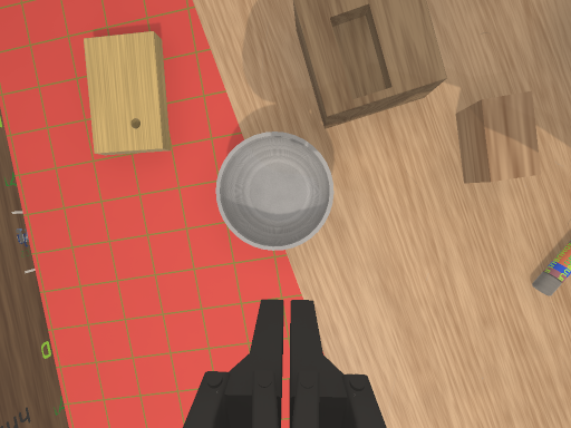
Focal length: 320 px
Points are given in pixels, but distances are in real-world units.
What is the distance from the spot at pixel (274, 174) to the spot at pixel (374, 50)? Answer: Approx. 12 centimeters
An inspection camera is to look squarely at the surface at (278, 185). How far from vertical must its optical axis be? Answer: Approx. 0 degrees
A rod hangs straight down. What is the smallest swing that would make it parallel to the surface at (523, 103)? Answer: Approx. 90 degrees
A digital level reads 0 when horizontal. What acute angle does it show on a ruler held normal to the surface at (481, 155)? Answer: Approx. 0 degrees
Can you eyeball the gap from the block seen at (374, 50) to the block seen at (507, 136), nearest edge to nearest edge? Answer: Approx. 3 centimeters
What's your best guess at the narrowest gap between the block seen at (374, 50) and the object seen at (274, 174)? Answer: Approx. 2 centimeters
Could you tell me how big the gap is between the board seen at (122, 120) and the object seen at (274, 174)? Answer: Approx. 6 centimeters
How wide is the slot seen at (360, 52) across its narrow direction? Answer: Approx. 3 centimeters
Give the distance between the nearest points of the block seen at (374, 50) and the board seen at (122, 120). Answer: Approx. 11 centimeters
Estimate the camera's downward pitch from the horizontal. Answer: Approx. 84 degrees
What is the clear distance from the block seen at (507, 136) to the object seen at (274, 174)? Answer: Approx. 10 centimeters
